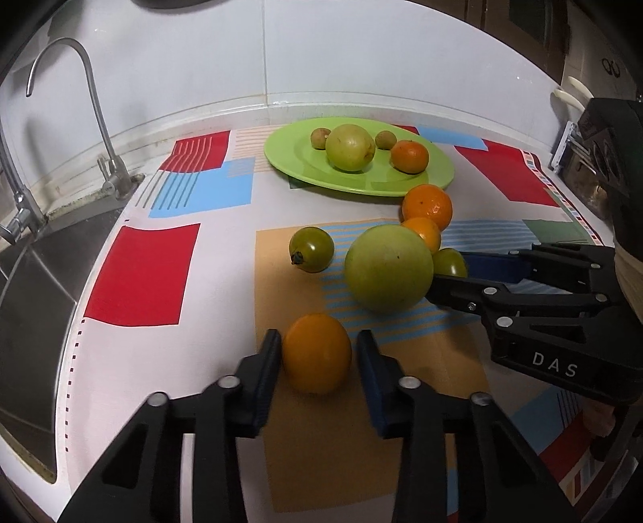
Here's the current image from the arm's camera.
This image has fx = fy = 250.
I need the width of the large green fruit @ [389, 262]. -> 46 mm.
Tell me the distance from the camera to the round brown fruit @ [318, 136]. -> 256 mm.
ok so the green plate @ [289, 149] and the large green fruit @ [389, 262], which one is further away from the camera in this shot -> The green plate.
